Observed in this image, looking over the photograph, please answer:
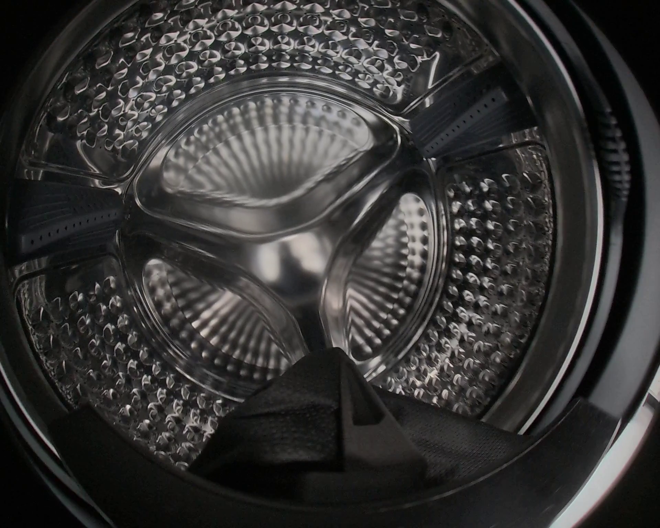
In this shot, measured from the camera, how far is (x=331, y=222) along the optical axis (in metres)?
0.21

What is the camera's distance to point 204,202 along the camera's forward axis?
17.5 cm

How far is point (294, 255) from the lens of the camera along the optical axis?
0.672ft

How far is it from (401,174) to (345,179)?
8.0 cm

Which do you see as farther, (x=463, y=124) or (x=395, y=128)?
(x=395, y=128)

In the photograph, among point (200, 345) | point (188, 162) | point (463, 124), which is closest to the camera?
point (463, 124)

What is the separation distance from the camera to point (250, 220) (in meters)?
0.19

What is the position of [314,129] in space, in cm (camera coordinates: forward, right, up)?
(19.5, -1.9, 17.2)

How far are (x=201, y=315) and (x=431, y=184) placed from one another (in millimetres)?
379

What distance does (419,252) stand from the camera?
0.27 meters

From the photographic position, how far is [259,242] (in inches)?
7.54

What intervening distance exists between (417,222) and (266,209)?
0.714 ft

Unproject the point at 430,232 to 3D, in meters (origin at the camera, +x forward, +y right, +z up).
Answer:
(0.257, 0.160, 0.048)

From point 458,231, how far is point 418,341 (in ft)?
0.59

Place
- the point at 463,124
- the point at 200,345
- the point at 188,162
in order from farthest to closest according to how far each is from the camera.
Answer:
the point at 200,345 > the point at 188,162 > the point at 463,124

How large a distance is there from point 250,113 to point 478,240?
0.34 metres

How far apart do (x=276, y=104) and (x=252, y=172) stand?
0.10 m

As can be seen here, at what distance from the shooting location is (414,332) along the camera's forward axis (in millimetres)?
265

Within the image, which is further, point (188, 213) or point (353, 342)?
point (353, 342)

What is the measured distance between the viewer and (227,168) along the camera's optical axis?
179mm

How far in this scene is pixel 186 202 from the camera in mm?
170

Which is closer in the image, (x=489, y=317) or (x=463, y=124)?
(x=463, y=124)

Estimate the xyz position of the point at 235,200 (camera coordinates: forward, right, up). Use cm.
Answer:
(18.1, -10.6, 7.1)
